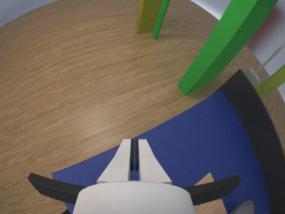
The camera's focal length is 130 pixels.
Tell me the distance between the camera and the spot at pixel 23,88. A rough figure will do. Its depth is about 1000 millimeters.
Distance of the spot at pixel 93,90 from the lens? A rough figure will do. Approximately 1161 millimeters.
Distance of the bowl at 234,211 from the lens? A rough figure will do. About 244 millimeters.
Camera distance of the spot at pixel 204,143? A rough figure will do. Looks like 375 millimeters.
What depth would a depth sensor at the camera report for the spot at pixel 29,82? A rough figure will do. About 1049 millimeters from the camera.
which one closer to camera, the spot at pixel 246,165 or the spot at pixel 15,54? I'd say the spot at pixel 246,165.
